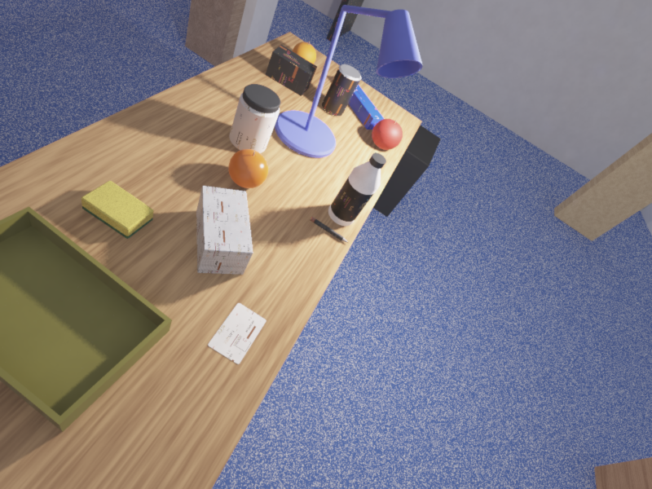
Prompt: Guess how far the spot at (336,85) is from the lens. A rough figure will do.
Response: 1.00 m

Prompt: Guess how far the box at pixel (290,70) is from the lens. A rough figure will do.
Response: 1.02 m

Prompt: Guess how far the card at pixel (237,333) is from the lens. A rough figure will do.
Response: 0.58 m

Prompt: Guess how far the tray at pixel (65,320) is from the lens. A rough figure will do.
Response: 0.50 m

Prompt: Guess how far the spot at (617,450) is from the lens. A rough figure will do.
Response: 1.96 m

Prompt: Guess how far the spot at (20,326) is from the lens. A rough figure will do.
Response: 0.47 m

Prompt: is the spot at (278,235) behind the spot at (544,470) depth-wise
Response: no

